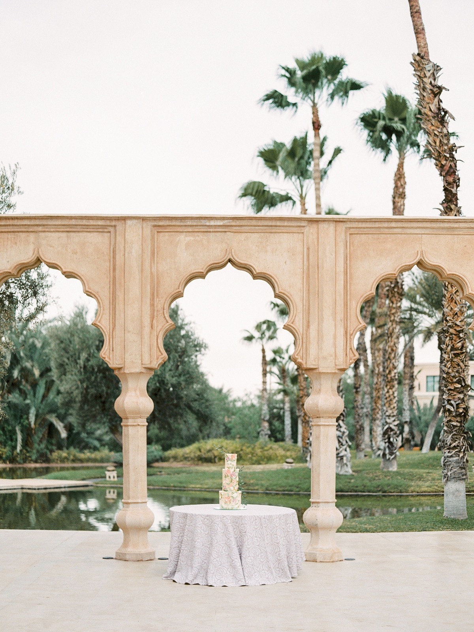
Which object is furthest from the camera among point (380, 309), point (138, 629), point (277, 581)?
point (380, 309)

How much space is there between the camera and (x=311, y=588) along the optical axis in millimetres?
7180

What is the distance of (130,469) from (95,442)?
23.7 meters

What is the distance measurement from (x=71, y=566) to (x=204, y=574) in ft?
5.66

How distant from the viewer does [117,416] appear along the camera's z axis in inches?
1025

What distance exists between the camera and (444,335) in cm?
1254

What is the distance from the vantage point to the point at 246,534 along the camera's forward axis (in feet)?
23.8

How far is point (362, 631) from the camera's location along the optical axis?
572 cm

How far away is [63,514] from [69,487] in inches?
272

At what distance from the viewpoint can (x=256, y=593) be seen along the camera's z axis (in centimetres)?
696

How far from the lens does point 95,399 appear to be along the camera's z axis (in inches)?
961

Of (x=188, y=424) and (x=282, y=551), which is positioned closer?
(x=282, y=551)

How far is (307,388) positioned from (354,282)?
19648 millimetres

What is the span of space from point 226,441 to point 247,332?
19.5 ft

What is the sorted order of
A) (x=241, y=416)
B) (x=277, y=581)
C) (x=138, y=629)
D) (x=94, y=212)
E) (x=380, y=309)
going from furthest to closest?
(x=241, y=416)
(x=380, y=309)
(x=94, y=212)
(x=277, y=581)
(x=138, y=629)

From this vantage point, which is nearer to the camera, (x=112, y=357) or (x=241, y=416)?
(x=112, y=357)

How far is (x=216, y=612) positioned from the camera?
6277mm

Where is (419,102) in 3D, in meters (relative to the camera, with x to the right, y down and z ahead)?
(3.08, -3.59, 13.26)

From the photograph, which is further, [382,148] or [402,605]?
[382,148]

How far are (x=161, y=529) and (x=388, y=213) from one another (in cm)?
1243

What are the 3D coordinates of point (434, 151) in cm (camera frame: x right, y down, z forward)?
(324, -269, 1291)

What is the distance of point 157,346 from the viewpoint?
28.5 feet

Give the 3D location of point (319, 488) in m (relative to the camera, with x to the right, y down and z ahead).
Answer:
(0.90, 1.89, 8.62)
